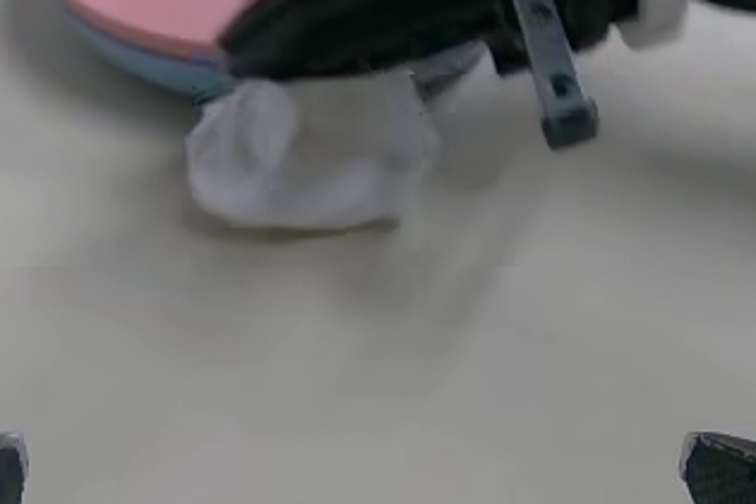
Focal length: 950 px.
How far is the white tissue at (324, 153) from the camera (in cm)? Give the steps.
Real span: about 7.7 cm
Opposite edges: (188, 163), (437, 146)
Apparent span = sqrt((437 - 188)^2 + (163 - 146)^2) = 250 px
Depth = focal length * real span / apparent span = 950 * 7.7 / 250 = 29.3 cm
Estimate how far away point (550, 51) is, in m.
0.224
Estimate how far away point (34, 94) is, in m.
0.347
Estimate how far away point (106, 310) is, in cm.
27.5
